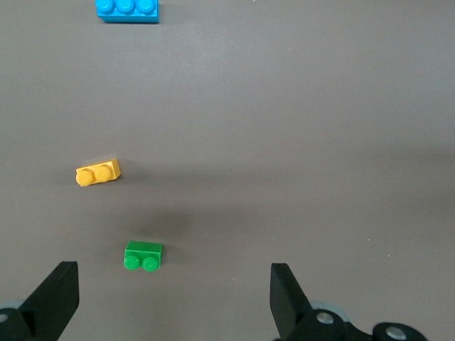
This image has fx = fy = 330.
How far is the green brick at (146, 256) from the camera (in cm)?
56.8
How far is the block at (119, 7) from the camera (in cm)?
50.0
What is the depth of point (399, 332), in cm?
9.8
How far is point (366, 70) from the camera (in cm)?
56.8
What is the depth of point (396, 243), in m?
0.617
